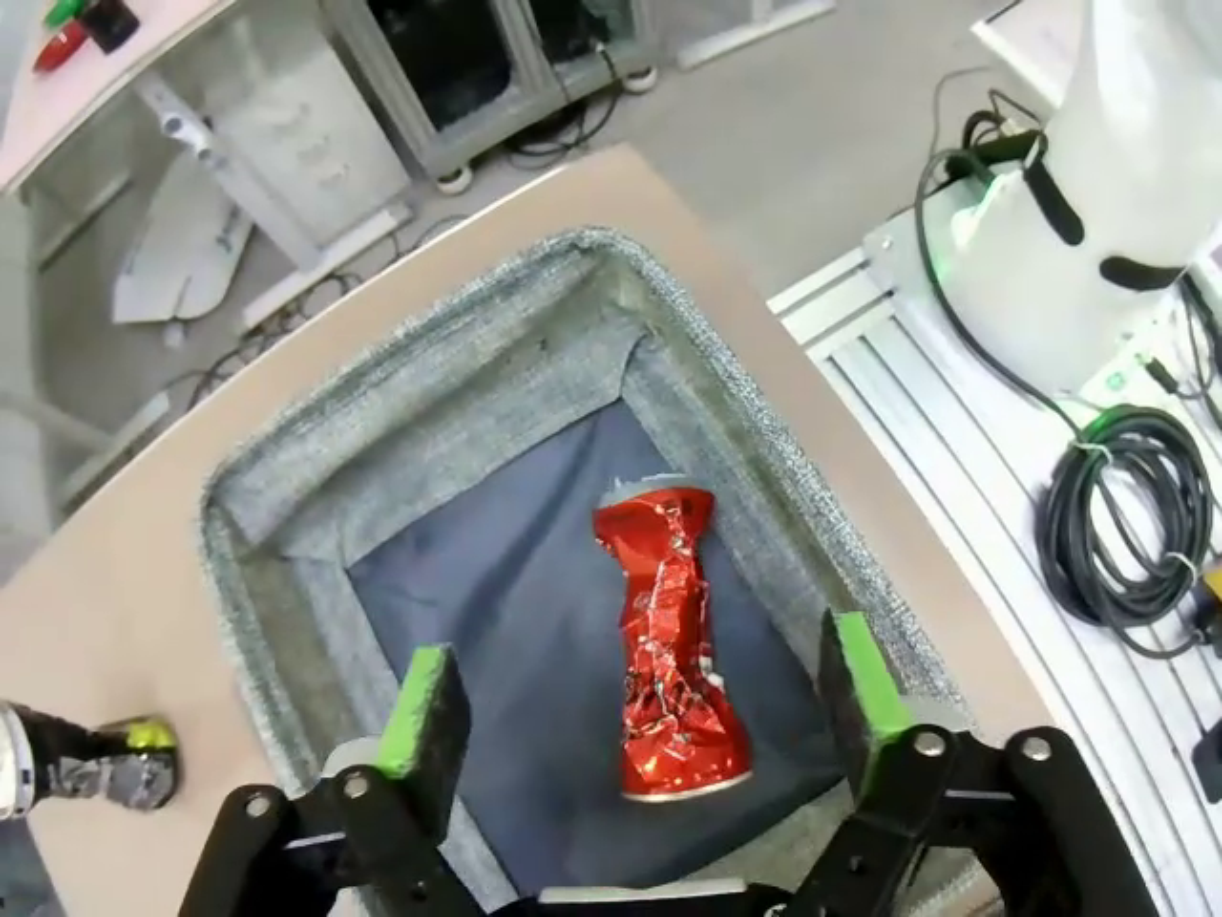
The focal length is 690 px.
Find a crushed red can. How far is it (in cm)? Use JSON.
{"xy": [684, 746], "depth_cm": 23.6}
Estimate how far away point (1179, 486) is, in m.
0.387
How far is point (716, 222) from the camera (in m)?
1.303
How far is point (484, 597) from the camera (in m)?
0.310
